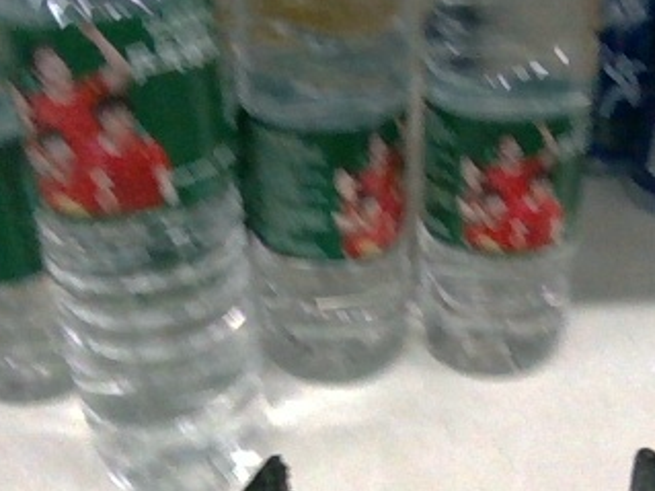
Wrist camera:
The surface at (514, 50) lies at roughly 27.9 cm from the camera.
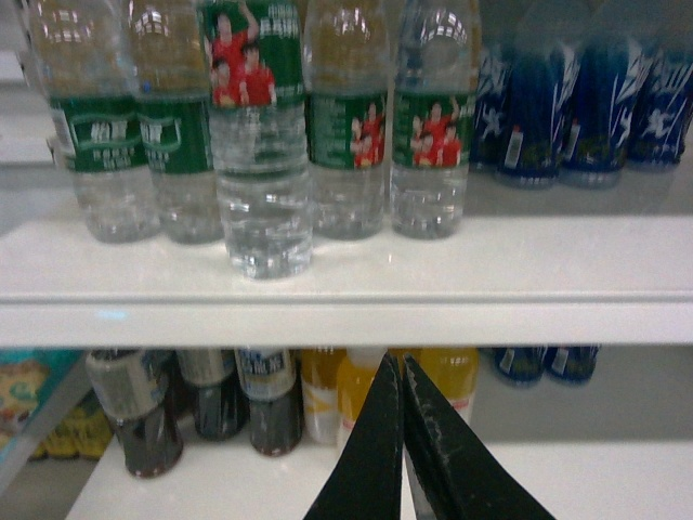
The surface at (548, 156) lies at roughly 46.3 cm from the camera.
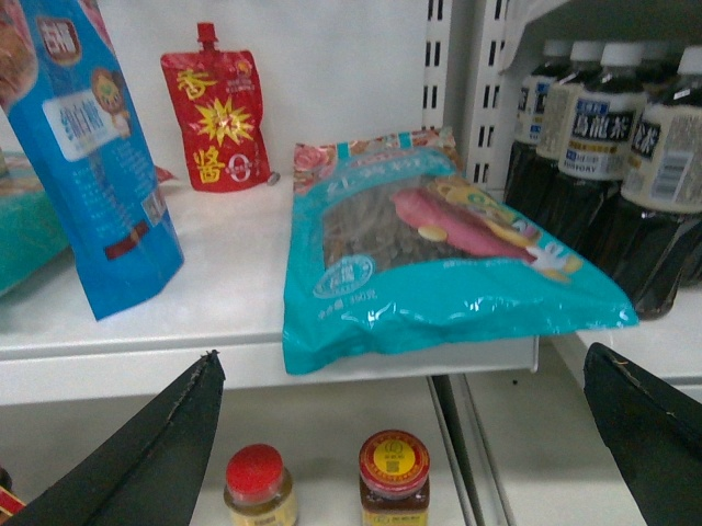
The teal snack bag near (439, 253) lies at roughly 28.4 cm from the camera.
